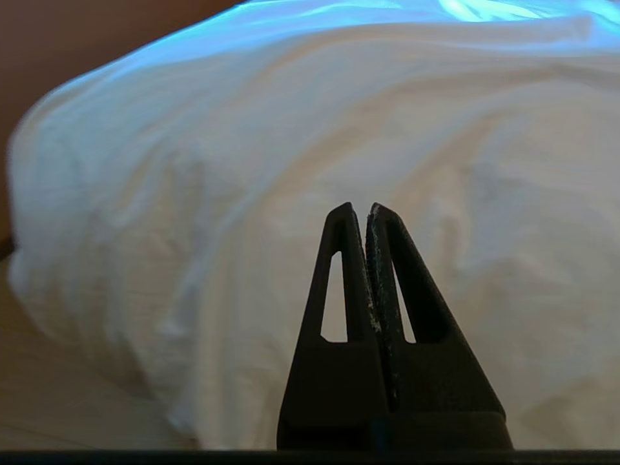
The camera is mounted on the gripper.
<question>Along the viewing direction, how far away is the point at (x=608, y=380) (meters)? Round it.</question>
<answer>0.29 meters</answer>
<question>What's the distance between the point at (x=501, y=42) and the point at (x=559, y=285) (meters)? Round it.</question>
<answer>0.38 meters</answer>
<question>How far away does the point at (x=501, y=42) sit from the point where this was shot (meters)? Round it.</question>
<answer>0.53 meters</answer>
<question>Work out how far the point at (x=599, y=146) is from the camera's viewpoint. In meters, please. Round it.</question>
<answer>0.34 meters</answer>
